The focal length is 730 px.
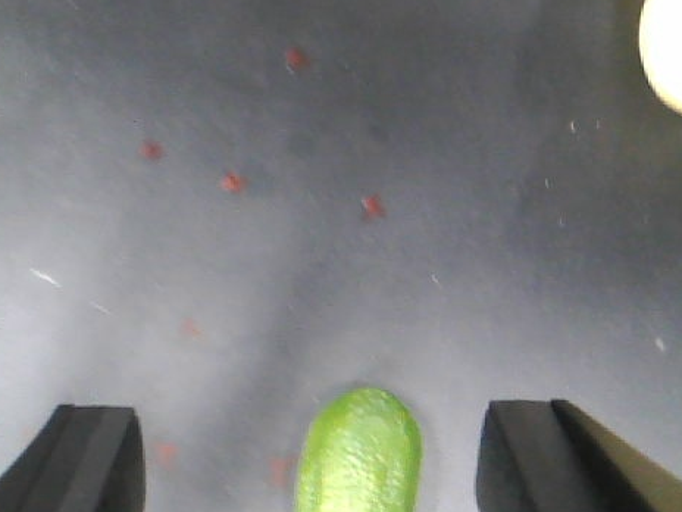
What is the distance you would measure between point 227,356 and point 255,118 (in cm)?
12.7

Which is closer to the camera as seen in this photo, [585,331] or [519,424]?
[519,424]

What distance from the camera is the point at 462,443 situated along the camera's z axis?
336 mm

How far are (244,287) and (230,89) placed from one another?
110 millimetres

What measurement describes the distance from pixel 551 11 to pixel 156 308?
0.259 m

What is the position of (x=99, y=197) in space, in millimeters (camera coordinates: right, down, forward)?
(-126, -30, 373)

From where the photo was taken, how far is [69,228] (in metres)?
0.369

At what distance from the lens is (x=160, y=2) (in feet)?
1.322

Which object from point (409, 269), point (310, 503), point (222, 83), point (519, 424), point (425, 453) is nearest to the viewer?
point (519, 424)

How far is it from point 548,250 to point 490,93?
0.089 m

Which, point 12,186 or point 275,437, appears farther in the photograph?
point 12,186

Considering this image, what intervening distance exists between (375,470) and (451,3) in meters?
0.251

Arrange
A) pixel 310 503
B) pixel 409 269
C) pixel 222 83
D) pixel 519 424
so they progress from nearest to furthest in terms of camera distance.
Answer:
pixel 519 424 < pixel 310 503 < pixel 409 269 < pixel 222 83

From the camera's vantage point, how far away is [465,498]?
1.081ft

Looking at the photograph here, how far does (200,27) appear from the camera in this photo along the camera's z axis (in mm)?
398

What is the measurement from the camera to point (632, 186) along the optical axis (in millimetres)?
367

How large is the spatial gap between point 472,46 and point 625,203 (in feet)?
0.372

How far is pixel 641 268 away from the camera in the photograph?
1.166 feet

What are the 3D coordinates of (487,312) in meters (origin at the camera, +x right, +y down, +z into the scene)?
(0.070, 0.027, 0.352)

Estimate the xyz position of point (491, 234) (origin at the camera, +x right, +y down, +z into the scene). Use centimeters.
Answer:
(7.4, -1.1, 36.2)

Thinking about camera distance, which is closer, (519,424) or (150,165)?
(519,424)

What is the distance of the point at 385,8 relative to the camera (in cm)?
39.8

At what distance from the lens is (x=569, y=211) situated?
364mm
